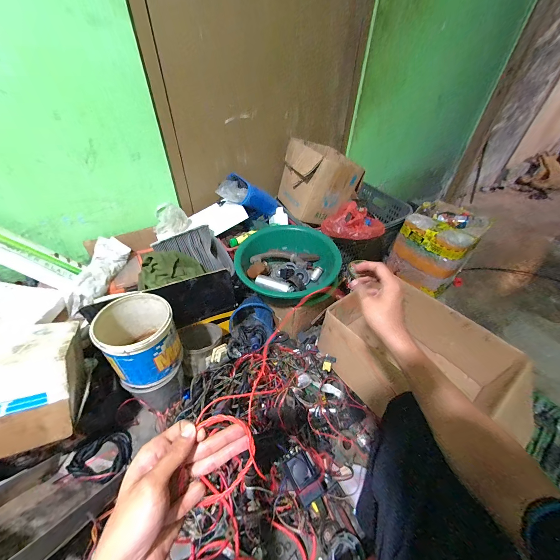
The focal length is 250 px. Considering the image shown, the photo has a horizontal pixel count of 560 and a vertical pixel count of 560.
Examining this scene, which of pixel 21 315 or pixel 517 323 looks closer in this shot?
pixel 21 315

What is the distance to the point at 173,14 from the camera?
2.300ft

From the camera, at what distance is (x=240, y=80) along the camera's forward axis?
877mm

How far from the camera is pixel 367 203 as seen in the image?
1.34m

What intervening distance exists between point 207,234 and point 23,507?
32.08 inches

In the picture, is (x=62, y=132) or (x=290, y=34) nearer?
(x=62, y=132)

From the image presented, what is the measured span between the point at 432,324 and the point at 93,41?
1335mm

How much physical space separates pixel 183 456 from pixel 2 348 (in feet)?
1.76

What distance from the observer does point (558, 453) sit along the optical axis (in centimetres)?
71.2

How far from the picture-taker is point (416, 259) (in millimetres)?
1116

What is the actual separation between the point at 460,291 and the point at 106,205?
1.51 metres

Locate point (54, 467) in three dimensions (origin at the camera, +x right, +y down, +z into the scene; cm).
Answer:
(-60.5, 50.3, 67.3)

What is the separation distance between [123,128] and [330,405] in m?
1.07

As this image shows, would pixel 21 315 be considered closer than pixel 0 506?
No

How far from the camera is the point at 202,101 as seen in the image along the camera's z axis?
0.86 meters

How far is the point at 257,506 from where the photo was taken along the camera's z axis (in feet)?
1.97

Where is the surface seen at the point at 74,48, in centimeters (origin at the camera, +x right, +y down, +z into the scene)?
(-52.3, -58.7, 63.9)

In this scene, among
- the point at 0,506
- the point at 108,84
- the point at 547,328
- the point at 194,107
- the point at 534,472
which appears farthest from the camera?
the point at 547,328

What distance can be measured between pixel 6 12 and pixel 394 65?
1.49 meters

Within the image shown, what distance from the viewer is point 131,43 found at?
0.69m

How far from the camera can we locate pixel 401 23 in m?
1.16

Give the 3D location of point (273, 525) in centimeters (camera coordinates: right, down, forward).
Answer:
(-1.7, 58.9, 60.3)

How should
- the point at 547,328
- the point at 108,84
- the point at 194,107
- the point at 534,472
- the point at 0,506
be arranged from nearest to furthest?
1. the point at 534,472
2. the point at 0,506
3. the point at 108,84
4. the point at 194,107
5. the point at 547,328
